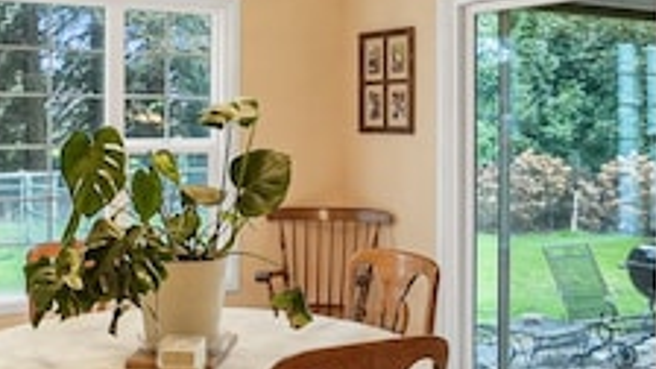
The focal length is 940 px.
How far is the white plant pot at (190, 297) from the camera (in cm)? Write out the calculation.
Opposite edges: (209, 259), (209, 349)
Physical size: about 24.6 cm
Size in pixels = 349 - 259 = 90 px
Depth = focal length * physical size / size in pixels = 940 * 24.6 / 90 = 256.9 cm
